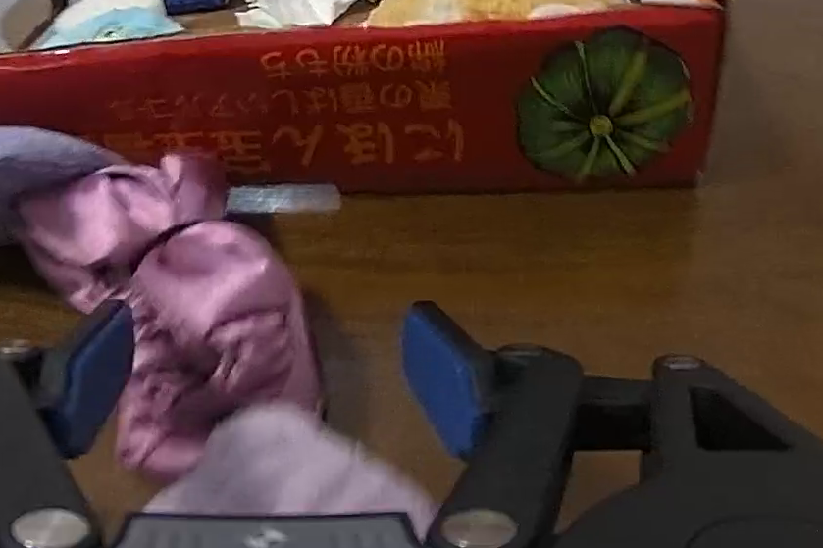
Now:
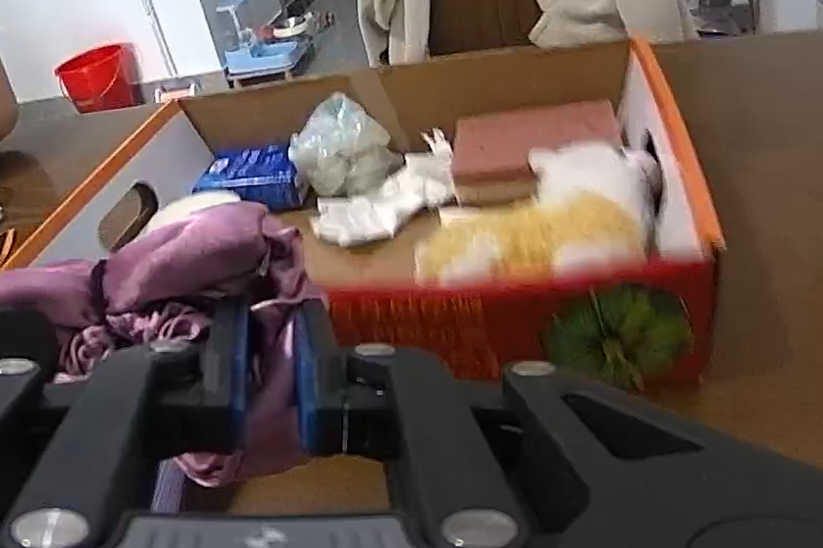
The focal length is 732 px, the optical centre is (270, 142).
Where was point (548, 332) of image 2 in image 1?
[525, 98]
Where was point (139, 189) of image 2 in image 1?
out of view
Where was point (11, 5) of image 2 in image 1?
out of view
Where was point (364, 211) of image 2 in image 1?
[297, 1]
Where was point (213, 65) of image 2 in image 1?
out of view
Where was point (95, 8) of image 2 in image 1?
out of view
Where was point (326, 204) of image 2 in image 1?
out of view
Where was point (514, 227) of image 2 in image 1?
out of view
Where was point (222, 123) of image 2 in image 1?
out of view
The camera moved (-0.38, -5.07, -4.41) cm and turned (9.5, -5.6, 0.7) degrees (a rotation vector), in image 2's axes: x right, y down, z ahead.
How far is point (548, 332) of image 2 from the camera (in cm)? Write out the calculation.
Same point in image 1: (525, 98)
Lens distortion: too large to triangulate
Depth ~ 25.0 cm
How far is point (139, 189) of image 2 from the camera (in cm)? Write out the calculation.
Same point in image 1: out of view, so can't triangulate
Depth ~ 46.5 cm
